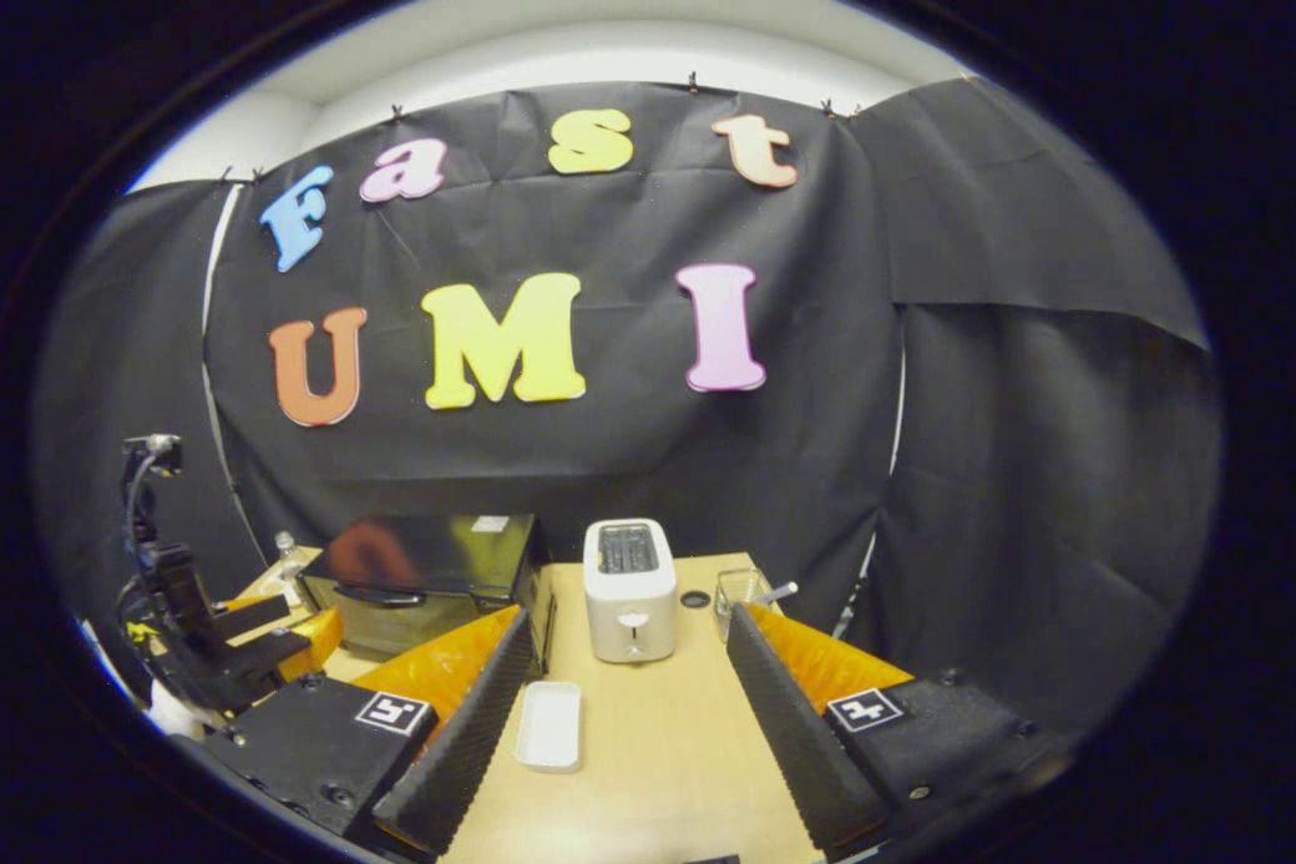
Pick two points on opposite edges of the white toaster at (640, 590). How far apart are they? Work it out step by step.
Actual size ≈ 11.5 cm
Edges: (586, 593), (677, 588)
Size in the image = √((677 − 586)² + (593 − 588)²) = 91 px
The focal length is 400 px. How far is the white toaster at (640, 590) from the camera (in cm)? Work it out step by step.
Depth = focal length × actual size ÷ size in the image = 400 × 11.5 ÷ 91 = 50.5 cm
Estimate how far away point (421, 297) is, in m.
0.764
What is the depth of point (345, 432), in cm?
82.7
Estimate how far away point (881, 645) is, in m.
0.765
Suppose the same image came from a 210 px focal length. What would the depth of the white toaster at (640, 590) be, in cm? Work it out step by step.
Depth = focal length × actual size ÷ size in the image = 210 × 11.5 ÷ 91 = 26.5 cm
